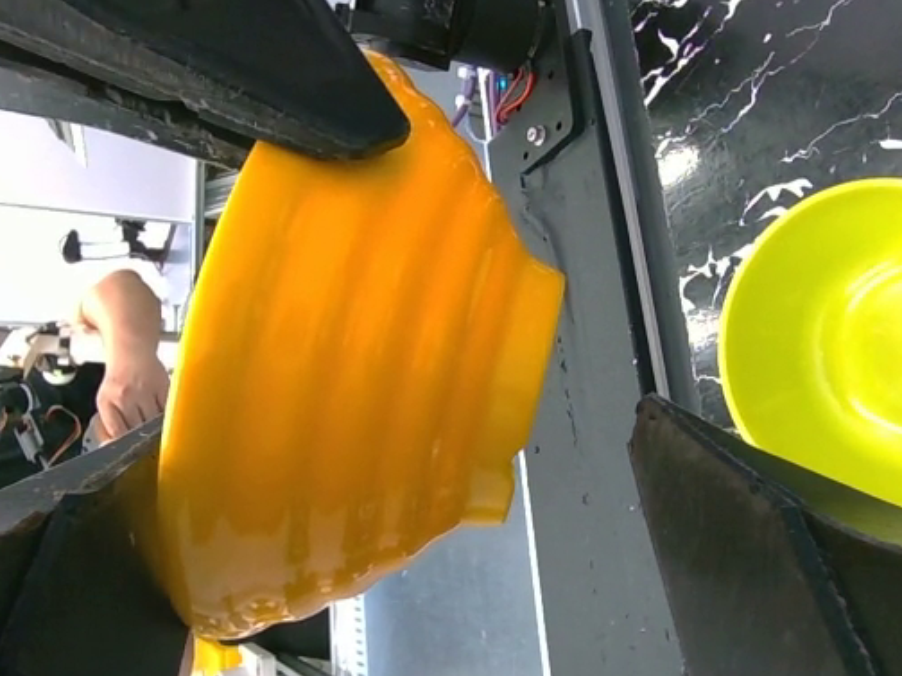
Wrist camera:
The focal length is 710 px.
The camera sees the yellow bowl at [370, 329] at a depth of 10.5 cm.
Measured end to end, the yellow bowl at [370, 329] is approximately 9.1 cm.
